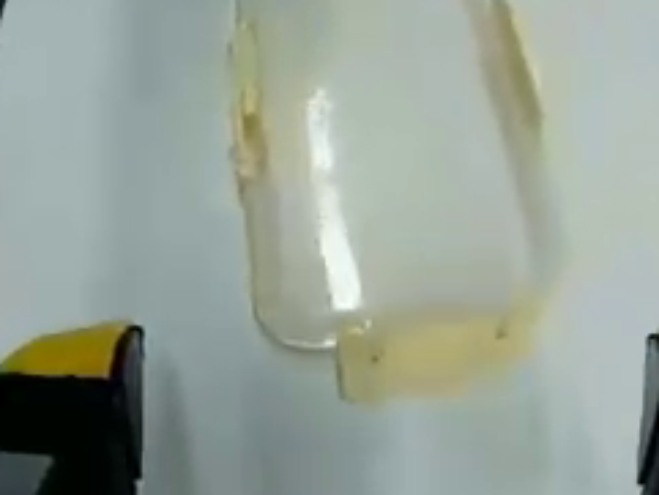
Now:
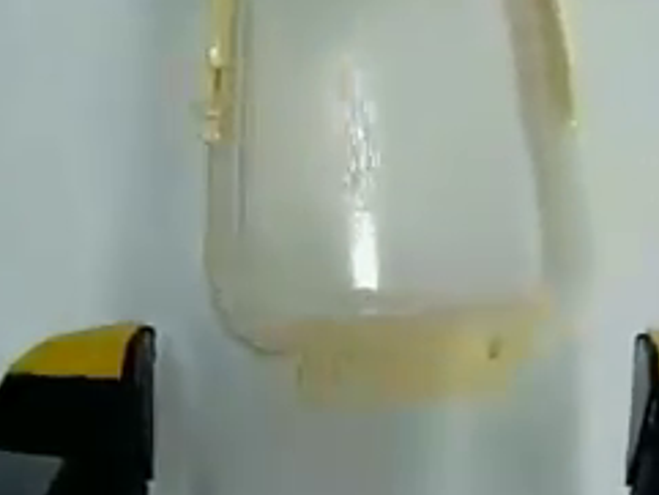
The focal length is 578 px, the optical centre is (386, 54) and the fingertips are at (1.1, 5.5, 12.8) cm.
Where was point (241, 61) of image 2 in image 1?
[264, 108]
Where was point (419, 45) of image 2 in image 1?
[401, 86]
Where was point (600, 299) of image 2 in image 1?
[583, 284]
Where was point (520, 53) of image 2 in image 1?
[494, 89]
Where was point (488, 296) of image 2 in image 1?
[483, 290]
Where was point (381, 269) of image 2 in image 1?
[390, 273]
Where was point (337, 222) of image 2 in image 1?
[347, 236]
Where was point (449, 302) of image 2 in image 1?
[451, 297]
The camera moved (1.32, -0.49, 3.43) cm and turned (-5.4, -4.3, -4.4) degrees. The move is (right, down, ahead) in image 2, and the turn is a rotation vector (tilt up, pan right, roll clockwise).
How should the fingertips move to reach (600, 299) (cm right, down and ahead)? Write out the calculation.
Same point in image 1: (583, 284)
Lens distortion: noticeable, but triangulation still works here
With the camera's turn undone = (583, 284) rotated by (5.4, 4.3, 4.4) degrees = (609, 244)
Shift in y = 244 - 299 = -55 px
Pixels from centre = 244 - 54 = 190 px
Depth = (focal length * move down - pixels from centre * move ahead) / shift = (578 * (-0.49) - 190 * 3.43) / (-55) = (-283.22 - 651.7) / (-55) = -934.92 / (-55) = 17.0 cm
Right of the camera ≈ 7.1 cm
Down from the camera ≈ 8.1 cm
Offset = (right, down, depth) - fingertips = (7.1, 8.1, 17.0) - (1.1, 5.5, 12.8) = (6.0, 2.6, 4.2) cm
Is that point where the fingertips would close? no
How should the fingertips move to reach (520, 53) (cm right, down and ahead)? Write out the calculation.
Same point in image 1: (494, 89)
Lens distortion: too large to triangulate
Depth ≈ 19.5 cm
Right of the camera = (x - centre x) * depth / focal length = (520 - 386) * 19.5 / 578 = 4.5 cm
Down from the camera = (y - centre y) * depth / focal length = (53 - 54) * 19.5 / 578 = 0.0 cm
Offset = (right, down, depth) - fingertips = (4.5, 0.0, 19.5) - (1.1, 5.5, 12.8) = (3.4, -5.5, 6.7) cm
Is that point where the fingertips would close? no
